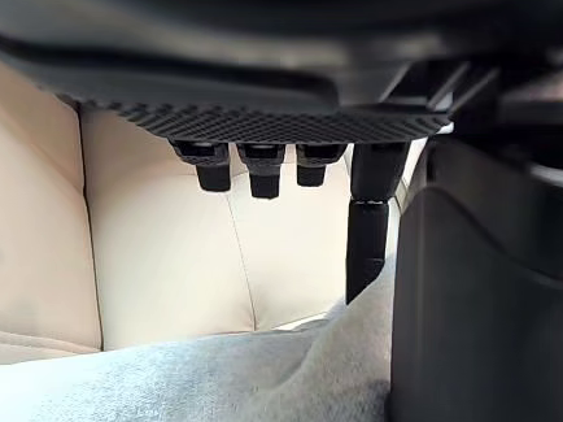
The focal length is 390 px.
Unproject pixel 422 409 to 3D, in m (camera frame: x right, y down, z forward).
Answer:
(0.023, 0.033, 0.062)

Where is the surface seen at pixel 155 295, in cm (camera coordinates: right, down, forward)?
(-14.4, 9.6, 44.3)

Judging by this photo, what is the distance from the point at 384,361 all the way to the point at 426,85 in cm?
5.3

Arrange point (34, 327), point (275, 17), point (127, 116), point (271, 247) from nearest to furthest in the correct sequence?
point (275, 17), point (127, 116), point (34, 327), point (271, 247)

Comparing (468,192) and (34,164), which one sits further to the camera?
(34,164)

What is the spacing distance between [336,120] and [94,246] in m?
0.459

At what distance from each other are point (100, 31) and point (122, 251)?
44.6 cm

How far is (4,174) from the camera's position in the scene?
0.379 meters

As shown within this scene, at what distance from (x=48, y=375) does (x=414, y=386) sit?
87 mm

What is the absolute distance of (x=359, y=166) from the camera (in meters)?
0.120

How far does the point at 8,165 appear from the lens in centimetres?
39.0

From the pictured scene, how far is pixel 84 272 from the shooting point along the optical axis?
441 millimetres

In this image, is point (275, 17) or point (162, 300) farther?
point (162, 300)

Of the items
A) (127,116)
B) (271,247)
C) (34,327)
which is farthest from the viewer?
(271,247)

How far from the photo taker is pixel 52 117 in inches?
19.31

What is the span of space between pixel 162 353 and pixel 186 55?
6.9 cm

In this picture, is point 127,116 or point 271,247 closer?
point 127,116

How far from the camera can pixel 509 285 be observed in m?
0.045

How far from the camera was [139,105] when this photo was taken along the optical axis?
6.7 cm

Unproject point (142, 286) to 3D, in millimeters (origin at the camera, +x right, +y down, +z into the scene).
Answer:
(-159, 86, 446)

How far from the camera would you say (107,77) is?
2.28 inches

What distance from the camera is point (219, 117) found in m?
0.071
